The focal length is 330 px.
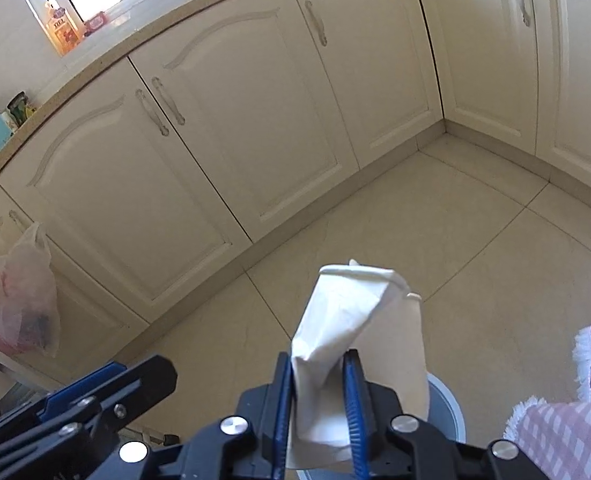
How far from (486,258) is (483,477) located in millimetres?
843

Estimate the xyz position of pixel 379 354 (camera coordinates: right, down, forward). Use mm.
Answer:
(34, 45, 124)

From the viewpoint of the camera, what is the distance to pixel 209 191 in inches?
34.08

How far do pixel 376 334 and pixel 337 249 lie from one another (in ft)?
2.83

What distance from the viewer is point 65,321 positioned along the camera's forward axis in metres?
0.81

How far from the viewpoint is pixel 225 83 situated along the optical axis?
731 mm

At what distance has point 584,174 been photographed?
0.68 m

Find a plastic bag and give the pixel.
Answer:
(10, 295)

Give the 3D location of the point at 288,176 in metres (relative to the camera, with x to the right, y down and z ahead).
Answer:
(-0.022, -0.187, 0.966)

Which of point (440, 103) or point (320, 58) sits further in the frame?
point (440, 103)

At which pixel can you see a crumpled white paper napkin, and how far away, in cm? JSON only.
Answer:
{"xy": [354, 307], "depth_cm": 11.6}

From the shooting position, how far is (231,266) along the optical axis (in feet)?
3.37

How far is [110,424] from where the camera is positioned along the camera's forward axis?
3.32 inches

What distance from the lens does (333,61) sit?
825mm

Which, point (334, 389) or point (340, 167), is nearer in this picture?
point (334, 389)

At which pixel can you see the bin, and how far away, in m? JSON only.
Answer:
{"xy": [445, 405], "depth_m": 0.376}

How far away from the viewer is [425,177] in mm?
1051

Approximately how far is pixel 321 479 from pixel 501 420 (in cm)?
39.6

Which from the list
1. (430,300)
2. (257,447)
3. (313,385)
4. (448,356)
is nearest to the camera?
(257,447)

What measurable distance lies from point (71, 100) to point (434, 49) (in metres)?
1.08
